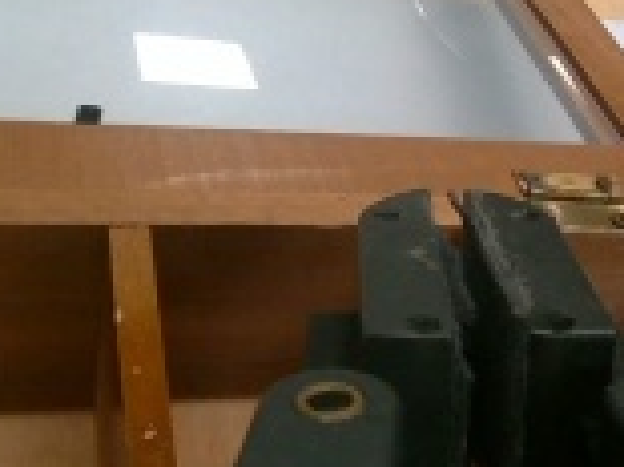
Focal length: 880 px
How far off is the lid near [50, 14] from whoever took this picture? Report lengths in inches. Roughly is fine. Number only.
9
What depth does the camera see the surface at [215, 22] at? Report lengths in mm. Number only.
244
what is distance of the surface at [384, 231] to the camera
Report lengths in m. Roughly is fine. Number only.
0.10
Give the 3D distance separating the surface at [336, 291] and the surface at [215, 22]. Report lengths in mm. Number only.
110
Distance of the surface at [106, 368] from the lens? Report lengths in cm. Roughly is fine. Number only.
15
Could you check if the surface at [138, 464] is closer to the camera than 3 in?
No
